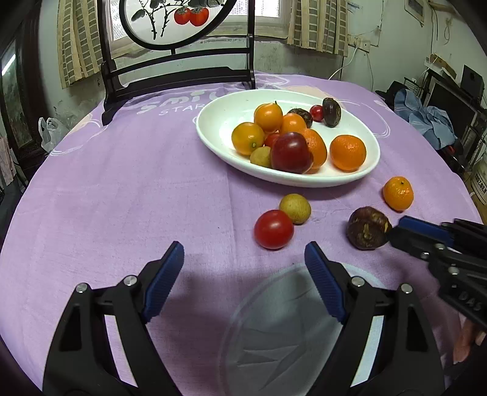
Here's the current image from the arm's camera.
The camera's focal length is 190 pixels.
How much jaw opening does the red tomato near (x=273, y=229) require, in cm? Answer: 2.9 cm wide.
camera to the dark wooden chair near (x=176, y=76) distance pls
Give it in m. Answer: 0.346 m or so.
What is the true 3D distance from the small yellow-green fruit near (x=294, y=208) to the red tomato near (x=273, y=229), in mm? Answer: Somewhere around 30 mm.
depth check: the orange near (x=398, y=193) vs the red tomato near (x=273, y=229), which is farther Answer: That would be the orange.
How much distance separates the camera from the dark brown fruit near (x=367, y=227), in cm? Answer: Around 12.4 cm.
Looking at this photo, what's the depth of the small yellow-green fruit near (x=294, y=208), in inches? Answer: Around 5.8 in.
